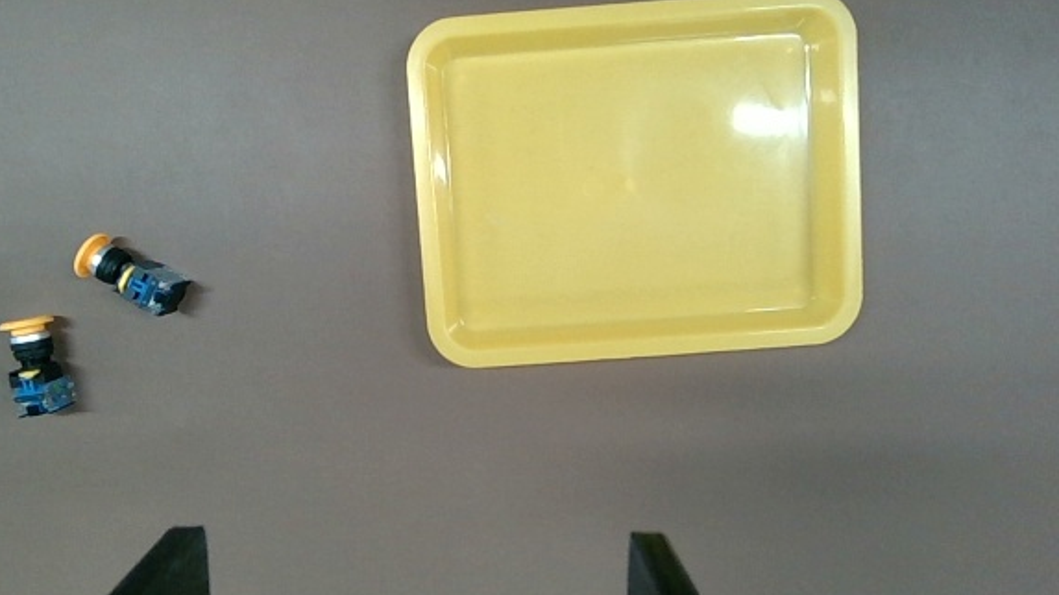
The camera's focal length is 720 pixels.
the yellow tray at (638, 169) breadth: 13 in.
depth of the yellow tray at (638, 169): 22 in.
